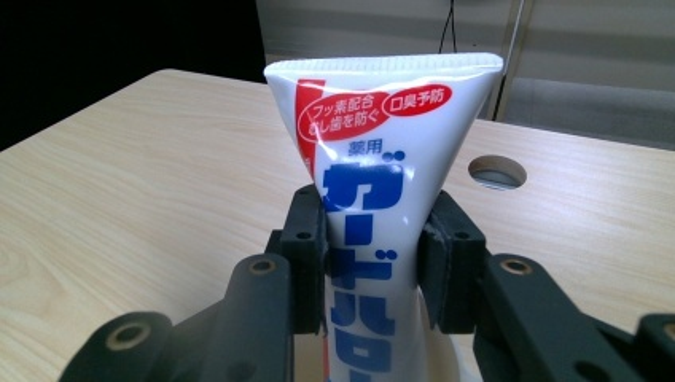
<question>Can you tell how far the toothpaste tube @ x=374, y=175 is from the camera? Reply in plain English.</question>
<answer>The depth is 3.4 inches.</answer>
<question>Is point x=212, y=298 more distant from the camera than 20 inches?</question>
<answer>no</answer>
<question>Which one is less deep in the scene, point x=93, y=158 or point x=632, y=269? Reply in plain English.</question>
<answer>Point x=632, y=269, I think.</answer>
<question>how far away is point x=401, y=29 from the toothpaste tube @ x=374, y=175
Reply in plain English.</question>
<answer>roughly 55.2 inches</answer>
<question>the depth at point x=470, y=266? Reply in plain English.</question>
<answer>That's 3.0 inches.</answer>
<question>Relative to the camera, is point x=570, y=347 nearer than point x=589, y=97?</question>
<answer>yes</answer>
<question>What depth would a depth sensor at the camera report for point x=401, y=29? Reply in plain English.</question>
<answer>52.1 inches or so.</answer>
